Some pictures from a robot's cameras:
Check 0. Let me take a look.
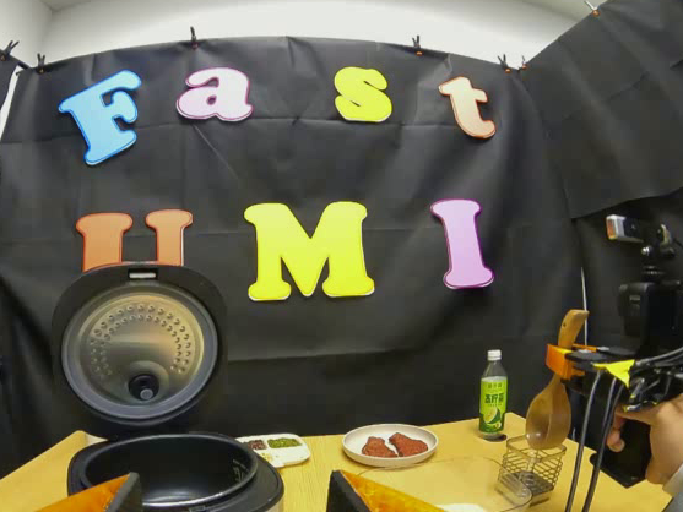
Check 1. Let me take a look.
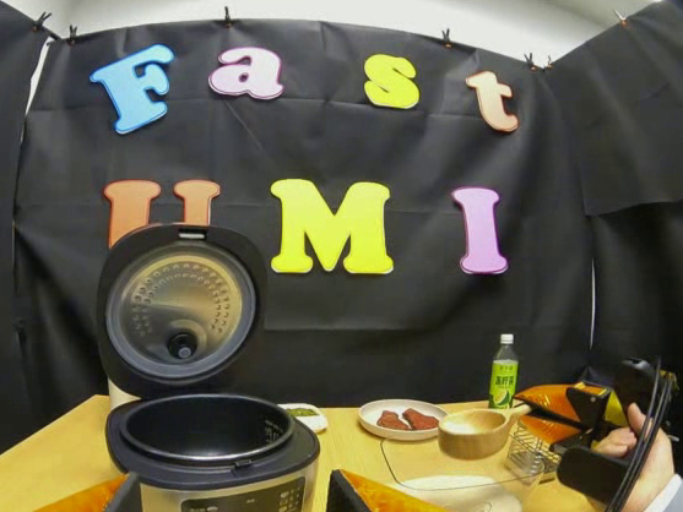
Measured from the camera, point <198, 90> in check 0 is 110 cm away.
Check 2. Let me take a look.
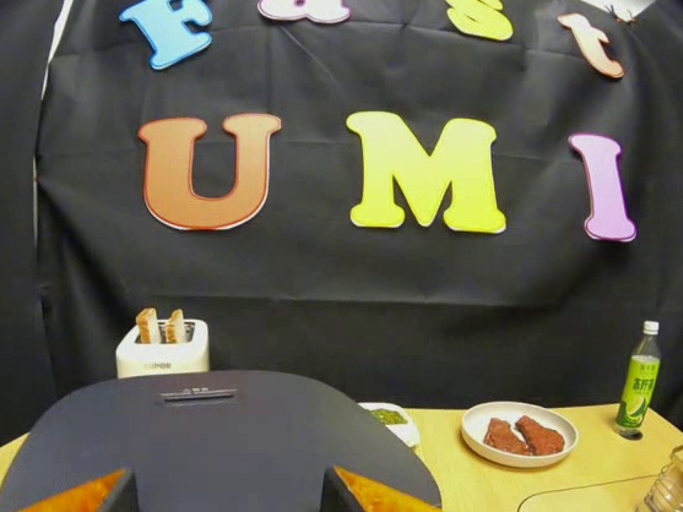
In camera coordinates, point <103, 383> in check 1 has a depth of 89 cm.
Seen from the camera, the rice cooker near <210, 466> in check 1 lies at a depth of 29 cm.
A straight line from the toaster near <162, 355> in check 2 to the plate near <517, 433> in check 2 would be 55 cm long.
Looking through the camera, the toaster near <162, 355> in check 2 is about 43 cm away.
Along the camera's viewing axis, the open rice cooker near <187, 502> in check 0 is 25 cm out.
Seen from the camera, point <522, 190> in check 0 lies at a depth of 111 cm.
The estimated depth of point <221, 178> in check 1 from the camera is 106 cm.
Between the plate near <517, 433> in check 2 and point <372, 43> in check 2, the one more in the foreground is the plate near <517, 433> in check 2.
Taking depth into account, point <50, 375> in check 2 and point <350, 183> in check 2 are 89 cm apart.
